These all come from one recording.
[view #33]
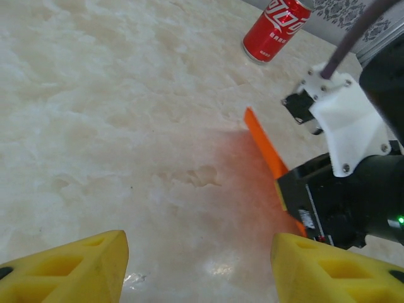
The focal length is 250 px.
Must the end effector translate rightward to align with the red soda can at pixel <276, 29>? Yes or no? yes
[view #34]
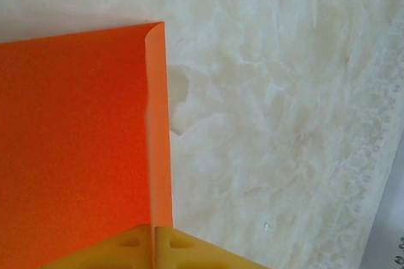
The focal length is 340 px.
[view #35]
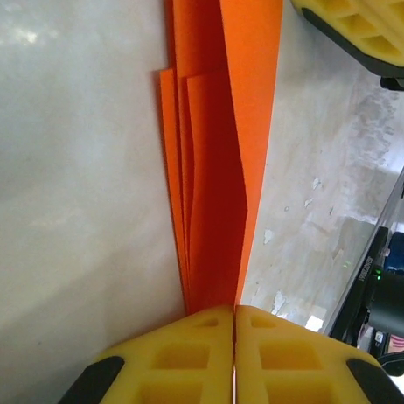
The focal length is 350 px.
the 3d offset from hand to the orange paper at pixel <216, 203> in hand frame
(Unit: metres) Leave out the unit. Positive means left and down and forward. +0.00, -0.04, +0.00
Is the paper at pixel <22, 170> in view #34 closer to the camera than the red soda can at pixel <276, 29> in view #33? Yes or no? yes
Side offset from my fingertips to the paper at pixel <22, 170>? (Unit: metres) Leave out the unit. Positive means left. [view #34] +0.04
